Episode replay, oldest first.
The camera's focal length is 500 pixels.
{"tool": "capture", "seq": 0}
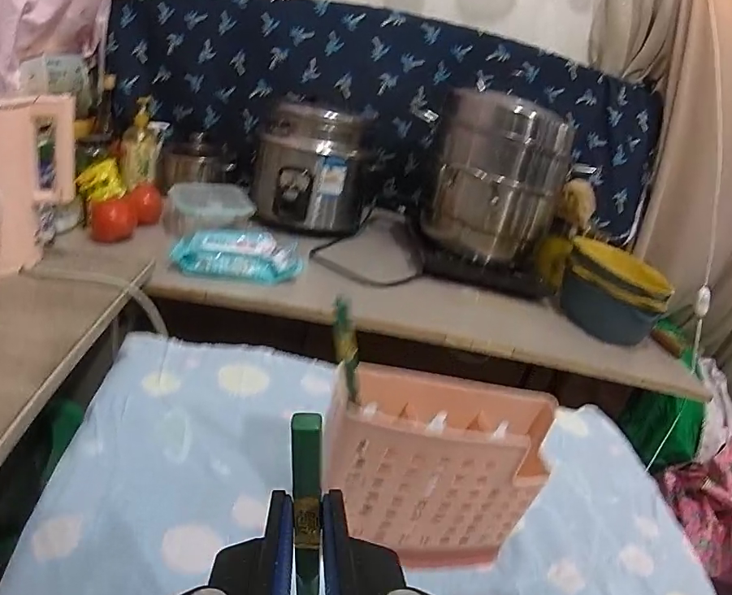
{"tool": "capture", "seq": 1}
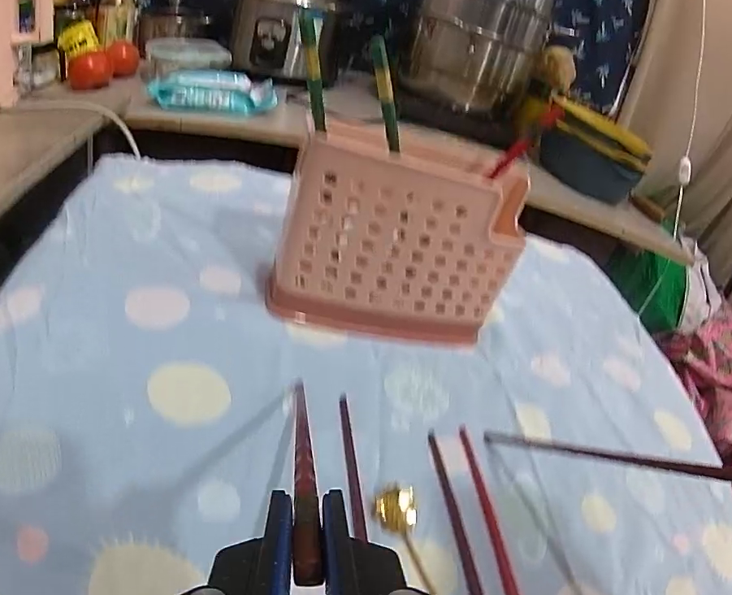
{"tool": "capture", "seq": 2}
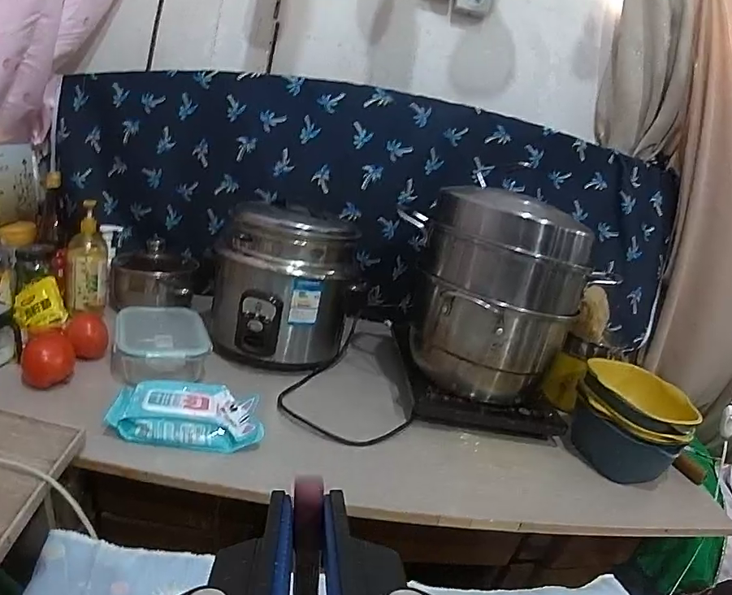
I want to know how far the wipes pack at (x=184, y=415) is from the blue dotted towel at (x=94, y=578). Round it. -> roughly 10 inches
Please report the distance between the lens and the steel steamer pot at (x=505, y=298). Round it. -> roughly 29 inches
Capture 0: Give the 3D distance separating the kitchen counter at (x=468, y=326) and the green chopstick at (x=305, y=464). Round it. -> roughly 28 inches
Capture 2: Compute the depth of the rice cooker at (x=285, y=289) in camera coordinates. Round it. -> roughly 31 inches
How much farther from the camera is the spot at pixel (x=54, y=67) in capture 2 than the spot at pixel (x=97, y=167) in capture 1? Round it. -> 12 inches
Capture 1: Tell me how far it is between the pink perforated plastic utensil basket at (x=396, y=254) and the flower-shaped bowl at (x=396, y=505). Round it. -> roughly 7 inches
